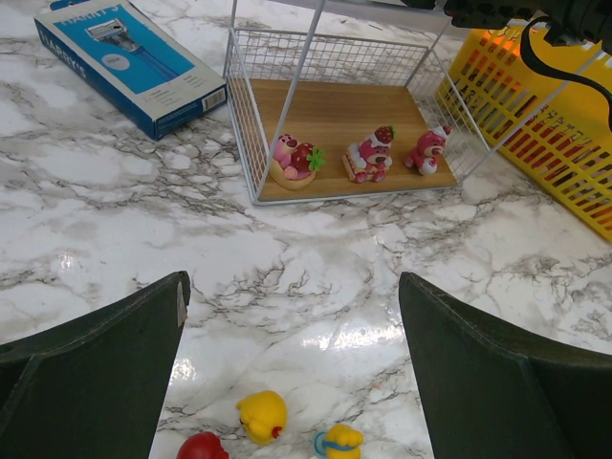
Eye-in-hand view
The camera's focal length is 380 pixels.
1. Does the yellow toy at column 262, row 408 stretch wider than 50 mm?
No
2. Checking: how far is the yellow toy at column 262, row 408 from my camera right now? Report lengths in mm.
284 mm
